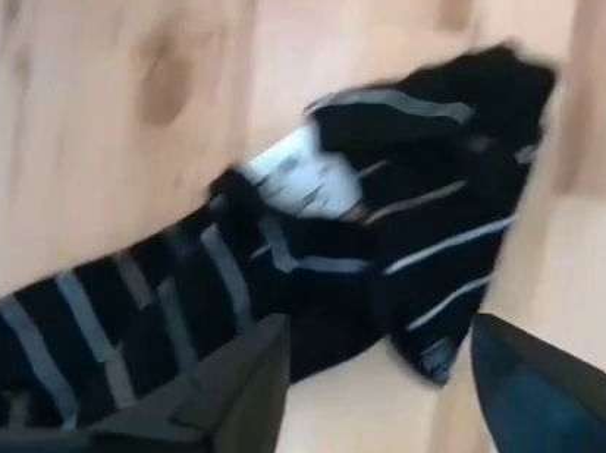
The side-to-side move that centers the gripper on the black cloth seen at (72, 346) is 10.4 cm to the left.
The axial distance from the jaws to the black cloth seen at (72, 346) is 4.6 cm.
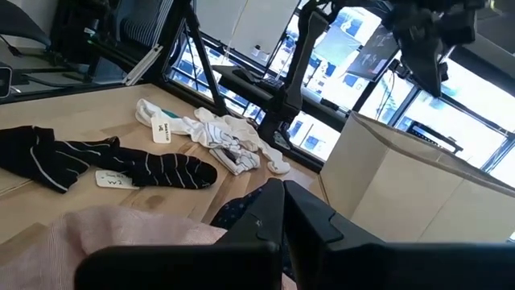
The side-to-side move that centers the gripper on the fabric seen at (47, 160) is 26.1 cm to the left.
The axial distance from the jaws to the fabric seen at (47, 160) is 17.7 cm.
